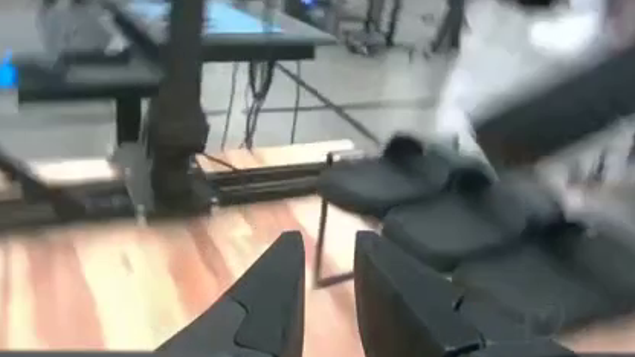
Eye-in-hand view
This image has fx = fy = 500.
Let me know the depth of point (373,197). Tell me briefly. 48.9 centimetres from the camera.
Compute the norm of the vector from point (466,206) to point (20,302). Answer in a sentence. They're about 48.8 centimetres apart.
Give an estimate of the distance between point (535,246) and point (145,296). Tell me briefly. 41.7 centimetres
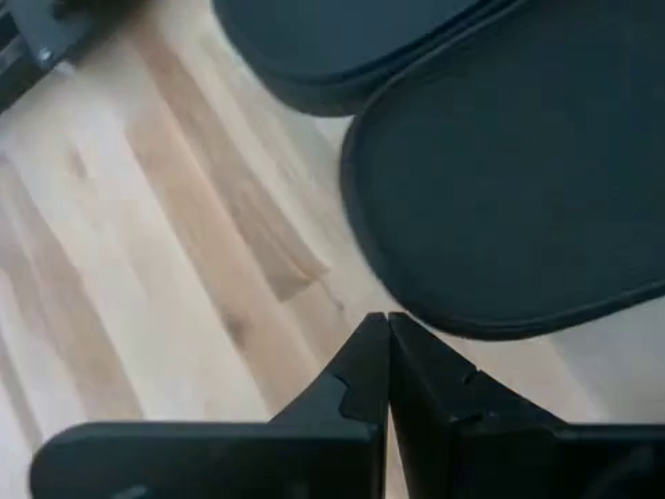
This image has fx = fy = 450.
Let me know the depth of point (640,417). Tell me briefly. 23.8 centimetres from the camera.
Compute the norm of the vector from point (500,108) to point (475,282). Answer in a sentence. They're about 4.3 centimetres apart.
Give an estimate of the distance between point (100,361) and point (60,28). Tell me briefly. 26.3 centimetres
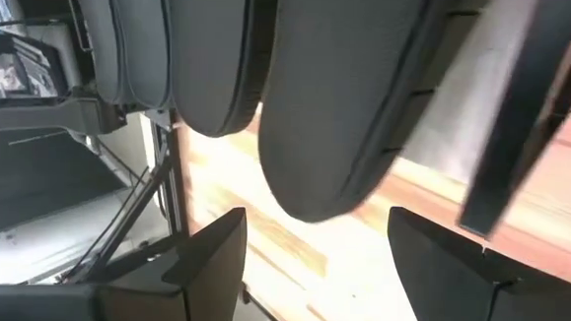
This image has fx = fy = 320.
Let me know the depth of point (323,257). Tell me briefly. 45.3 centimetres from the camera.
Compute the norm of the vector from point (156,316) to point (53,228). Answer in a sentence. They're about 456.7 centimetres apart.
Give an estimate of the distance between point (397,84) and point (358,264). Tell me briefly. 34.3 centimetres
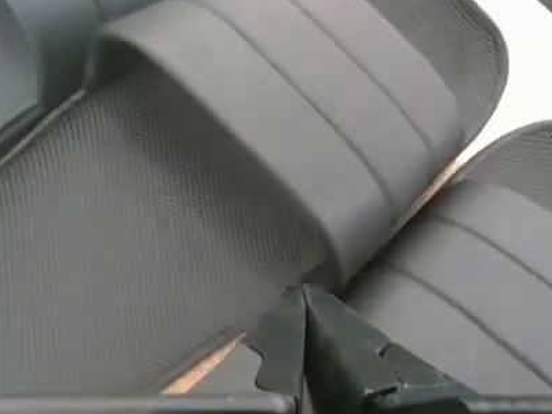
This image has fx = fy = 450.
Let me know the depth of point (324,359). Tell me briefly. 7.9 centimetres from the camera.
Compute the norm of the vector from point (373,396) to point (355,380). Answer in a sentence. They're about 0.6 centimetres apart.
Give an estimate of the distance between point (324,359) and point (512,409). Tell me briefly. 4.6 centimetres
